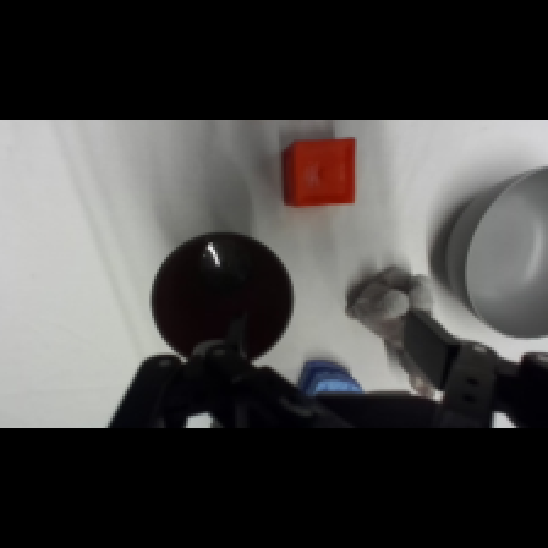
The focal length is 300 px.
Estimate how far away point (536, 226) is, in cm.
33.9
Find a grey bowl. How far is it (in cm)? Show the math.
Pixel: (497, 250)
Endpoints: (497, 187), (497, 329)
Apparent size = 329 - 187 = 142 px
Real size: about 15.1 cm
Depth = focal length * real size / apparent size = 300 * 15.1 / 142 = 31.9 cm
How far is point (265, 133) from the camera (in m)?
0.29
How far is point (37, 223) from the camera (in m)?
0.29
